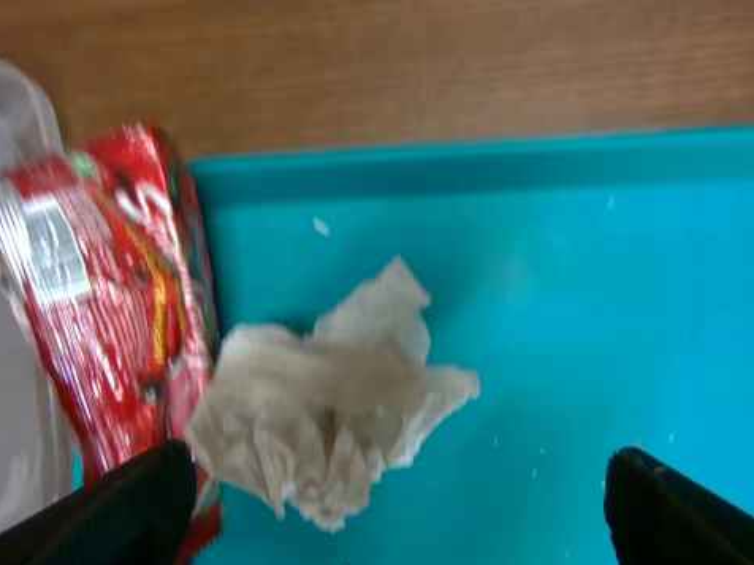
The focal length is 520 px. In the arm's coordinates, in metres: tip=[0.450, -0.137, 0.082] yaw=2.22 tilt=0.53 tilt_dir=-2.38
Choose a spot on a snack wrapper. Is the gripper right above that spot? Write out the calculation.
Snack wrapper: at (116, 301)
Where the gripper would land: (408, 423)
Offset right in the picture ≈ -0.092 m
Offset up in the picture ≈ 0.031 m
Picture right, in the arm's axes = (cos(yaw), sin(yaw)) = (cos(2.22), sin(2.22)) = (-0.605, 0.797)
Picture up, in the arm's axes = (-sin(yaw), cos(yaw)) = (-0.797, -0.605)
Move = offset right · picture right + offset up · picture up = -0.092 · (-0.605, 0.797) + 0.031 · (-0.797, -0.605) = (0.031, -0.092) m
Goal = tip + move = (0.450, -0.137) + (0.031, -0.092) = (0.481, -0.229) m
Length of the move = √(0.031² + (-0.092)²) = 0.097 m
Lined up (within 0.02 m)? 0.097 ≥ 0.02, so no
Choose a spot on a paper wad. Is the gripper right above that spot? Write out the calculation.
Paper wad: at (330, 402)
Where the gripper would land: (408, 423)
Offset right in the picture ≈ -0.020 m
Offset up in the picture ≈ 0.005 m
Picture right, in the arm's axes = (cos(yaw), sin(yaw)) = (cos(2.22), sin(2.22)) = (-0.605, 0.797)
Picture up, in the arm's axes = (-sin(yaw), cos(yaw)) = (-0.797, -0.605)
Move = offset right · picture right + offset up · picture up = -0.020 · (-0.605, 0.797) + 0.005 · (-0.797, -0.605) = (0.008, -0.019) m
Goal = tip + move = (0.450, -0.137) + (0.008, -0.019) = (0.458, -0.156) m
Length of the move = √(0.008² + (-0.019)²) = 0.021 m
Lined up (within 0.02 m)? 0.021 ≥ 0.02, so no
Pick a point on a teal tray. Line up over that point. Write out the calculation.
Teal tray: at (654, 285)
Where the gripper would land: (408, 423)
Offset right in the picture ≈ 0.083 m
Offset up in the picture ≈ 0.040 m
Picture right, in the arm's axes = (cos(yaw), sin(yaw)) = (cos(2.22), sin(2.22)) = (-0.605, 0.797)
Picture up, in the arm's axes = (-sin(yaw), cos(yaw)) = (-0.797, -0.605)
Move = offset right · picture right + offset up · picture up = 0.083 · (-0.605, 0.797) + 0.040 · (-0.797, -0.605) = (-0.082, 0.042) m
Goal = tip + move = (0.450, -0.137) + (-0.082, 0.042) = (0.368, -0.095) m
Length of the move = √((-0.082)² + 0.042²) = 0.092 m
Lined up before moving (within 0.02 m)? 0.092 ≥ 0.02, so no
